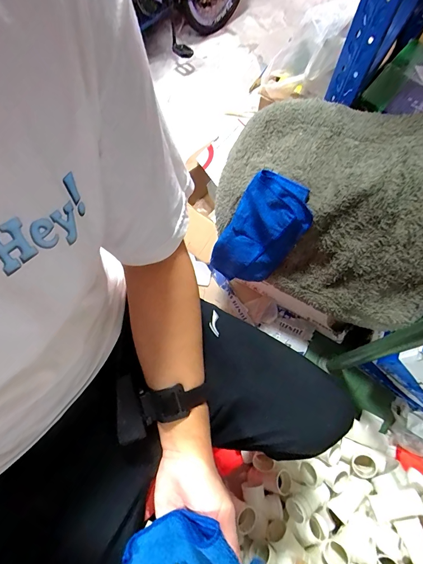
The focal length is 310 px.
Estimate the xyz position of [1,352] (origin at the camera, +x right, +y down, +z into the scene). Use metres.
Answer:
(-0.152, 0.051, 0.226)

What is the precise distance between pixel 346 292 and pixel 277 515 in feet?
1.781

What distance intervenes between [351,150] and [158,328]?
0.602 m

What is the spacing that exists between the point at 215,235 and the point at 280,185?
1.233ft

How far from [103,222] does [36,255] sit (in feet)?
0.196

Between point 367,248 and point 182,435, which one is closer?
point 182,435

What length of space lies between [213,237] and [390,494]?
0.807m

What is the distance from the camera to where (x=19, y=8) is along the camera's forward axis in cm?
14.1

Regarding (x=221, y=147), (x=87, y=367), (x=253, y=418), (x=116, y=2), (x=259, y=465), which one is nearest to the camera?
(x=116, y=2)

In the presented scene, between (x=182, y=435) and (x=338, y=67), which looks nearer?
(x=182, y=435)

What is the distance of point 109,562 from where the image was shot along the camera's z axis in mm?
335

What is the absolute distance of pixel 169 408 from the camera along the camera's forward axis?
1.109ft

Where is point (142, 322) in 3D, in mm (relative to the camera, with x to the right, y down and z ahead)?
(-77, 45, 352)

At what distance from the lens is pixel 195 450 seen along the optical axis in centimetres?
33.6

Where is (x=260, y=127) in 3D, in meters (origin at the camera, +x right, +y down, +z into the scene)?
(0.110, -0.345, 0.697)

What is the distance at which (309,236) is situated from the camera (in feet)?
2.252

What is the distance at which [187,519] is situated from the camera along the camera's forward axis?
306mm

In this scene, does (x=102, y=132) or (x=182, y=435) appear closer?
(x=102, y=132)

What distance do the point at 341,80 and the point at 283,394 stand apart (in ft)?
2.352

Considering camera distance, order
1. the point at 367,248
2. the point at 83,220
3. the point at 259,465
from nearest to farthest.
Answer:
the point at 83,220 → the point at 367,248 → the point at 259,465

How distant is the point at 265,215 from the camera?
2.285ft

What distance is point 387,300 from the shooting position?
0.677 meters

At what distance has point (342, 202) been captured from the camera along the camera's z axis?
641mm
